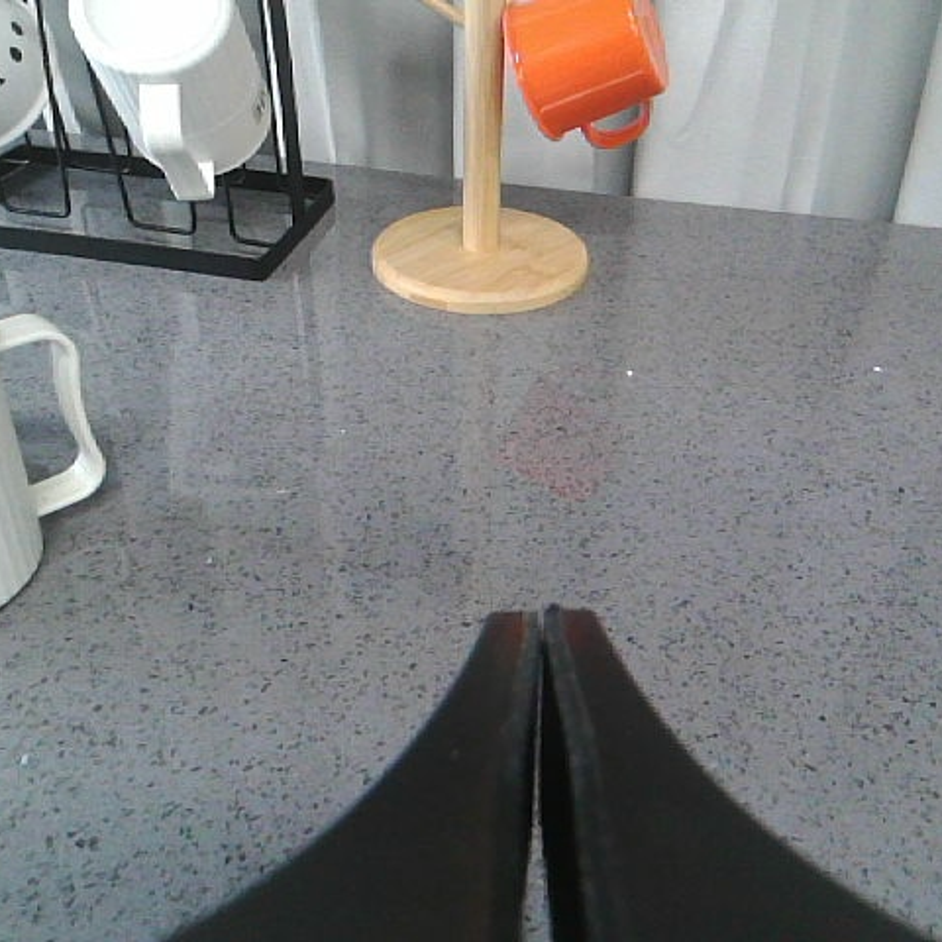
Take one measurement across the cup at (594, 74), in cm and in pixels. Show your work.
Real span: about 7.7 cm
Edges: (517, 74), (666, 74)
Apparent span = 666 - 517 = 149 px
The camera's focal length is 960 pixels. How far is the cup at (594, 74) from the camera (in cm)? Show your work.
Distance from the camera = focal length * real span / apparent span = 960 * 7.7 / 149 = 49.6 cm
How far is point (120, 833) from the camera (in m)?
0.279
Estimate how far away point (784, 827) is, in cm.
29.2
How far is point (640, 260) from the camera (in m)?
0.608
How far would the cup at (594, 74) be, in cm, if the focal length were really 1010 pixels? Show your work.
Distance from the camera = focal length * real span / apparent span = 1010 * 7.7 / 149 = 52.2 cm
